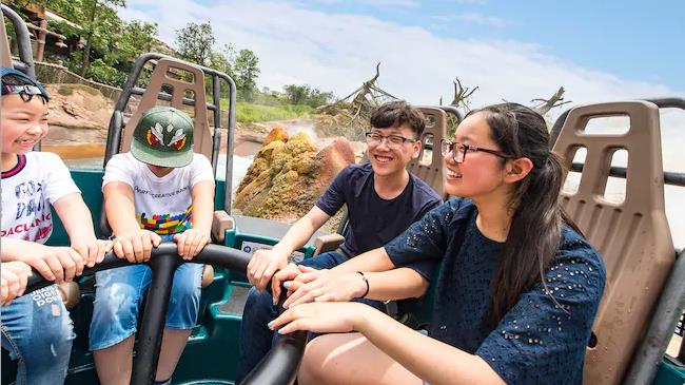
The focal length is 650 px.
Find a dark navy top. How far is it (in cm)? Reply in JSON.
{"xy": [374, 208], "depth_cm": 194.2}
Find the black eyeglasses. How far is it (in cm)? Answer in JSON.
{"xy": [464, 149], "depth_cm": 130.8}
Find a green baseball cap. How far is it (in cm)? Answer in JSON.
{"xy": [163, 137], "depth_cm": 170.5}
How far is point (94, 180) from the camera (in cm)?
186.8
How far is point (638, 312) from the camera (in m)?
1.394
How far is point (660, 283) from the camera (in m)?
1.395
